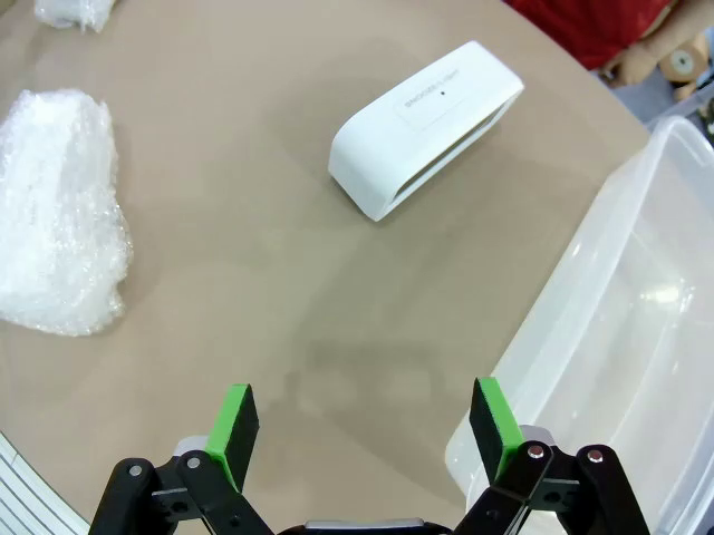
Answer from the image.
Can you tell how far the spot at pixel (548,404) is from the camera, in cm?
Depth: 27.8 cm.

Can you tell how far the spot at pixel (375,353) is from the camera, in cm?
Depth: 26.7 cm.

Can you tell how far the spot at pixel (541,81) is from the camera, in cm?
Depth: 32.4 cm.

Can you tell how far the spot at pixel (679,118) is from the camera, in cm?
Depth: 21.7 cm.

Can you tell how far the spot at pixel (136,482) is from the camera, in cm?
Depth: 8.1 cm.

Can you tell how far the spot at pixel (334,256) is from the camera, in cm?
Depth: 27.2 cm.

